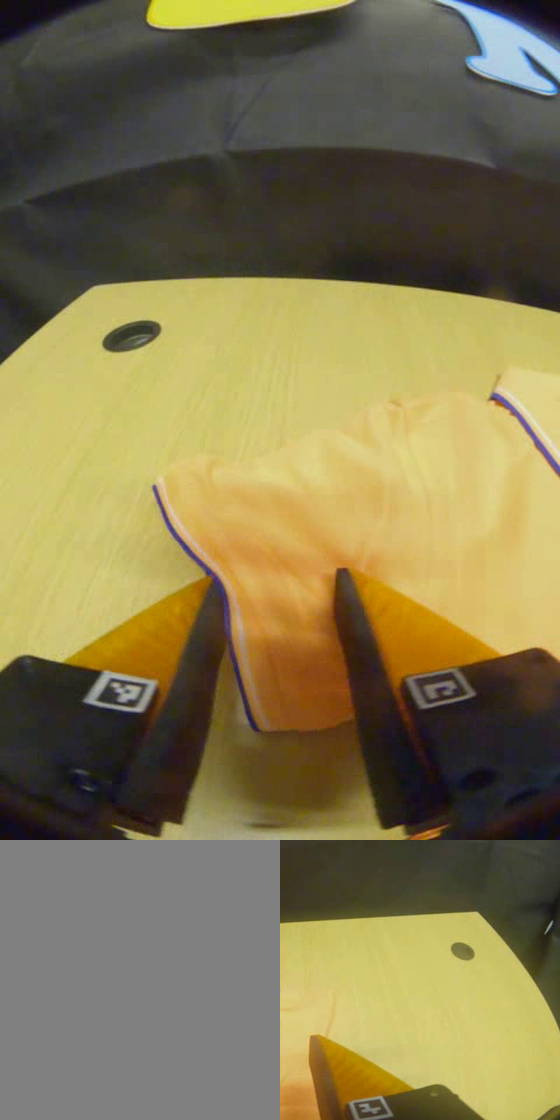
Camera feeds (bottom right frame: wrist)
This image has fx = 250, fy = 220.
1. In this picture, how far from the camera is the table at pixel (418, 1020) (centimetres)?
Roughly 37.3 cm from the viewpoint.
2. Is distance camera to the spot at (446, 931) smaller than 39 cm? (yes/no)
no
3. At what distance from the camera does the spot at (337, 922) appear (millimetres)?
About 507 mm from the camera.
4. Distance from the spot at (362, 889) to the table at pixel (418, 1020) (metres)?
The distance is about 0.323 m.
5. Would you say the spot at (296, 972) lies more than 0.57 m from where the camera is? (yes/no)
no
